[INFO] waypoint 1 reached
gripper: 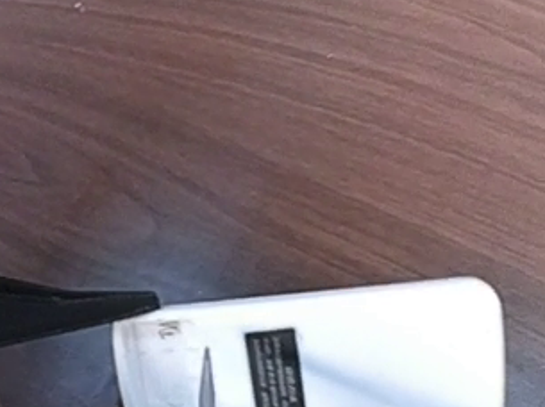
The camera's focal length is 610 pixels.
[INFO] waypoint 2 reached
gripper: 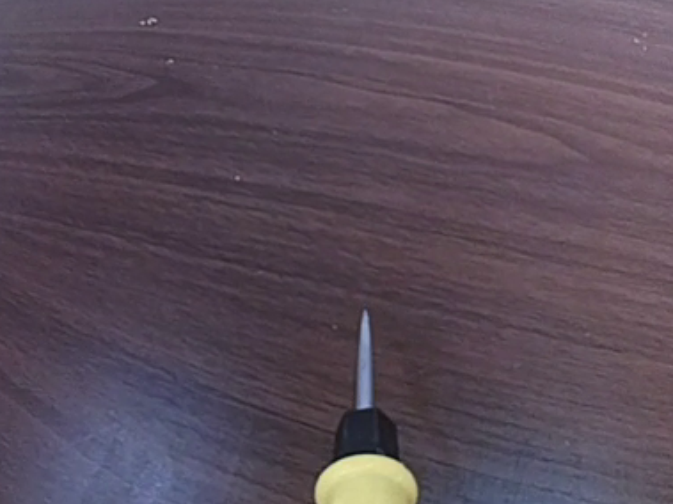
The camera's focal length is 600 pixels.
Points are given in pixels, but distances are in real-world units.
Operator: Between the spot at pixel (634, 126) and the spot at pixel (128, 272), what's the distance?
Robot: approx 0.212 m
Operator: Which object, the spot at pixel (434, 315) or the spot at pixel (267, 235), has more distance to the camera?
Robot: The spot at pixel (267, 235) is farther.
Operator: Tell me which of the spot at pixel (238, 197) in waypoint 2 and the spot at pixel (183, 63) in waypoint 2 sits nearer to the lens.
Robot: The spot at pixel (238, 197) in waypoint 2, by the look of it.
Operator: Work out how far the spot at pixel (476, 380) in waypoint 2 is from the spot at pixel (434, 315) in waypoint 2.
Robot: Straight line: 0.026 m.
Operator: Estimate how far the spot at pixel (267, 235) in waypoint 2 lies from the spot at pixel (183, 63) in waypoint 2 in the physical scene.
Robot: ~0.134 m
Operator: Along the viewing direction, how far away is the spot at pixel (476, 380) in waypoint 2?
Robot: The camera is 0.173 m from the spot at pixel (476, 380) in waypoint 2.
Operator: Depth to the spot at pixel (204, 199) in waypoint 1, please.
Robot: Depth: 0.321 m.
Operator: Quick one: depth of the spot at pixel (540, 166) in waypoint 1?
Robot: Its depth is about 0.302 m.
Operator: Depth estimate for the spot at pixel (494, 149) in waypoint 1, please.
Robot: Around 0.311 m.
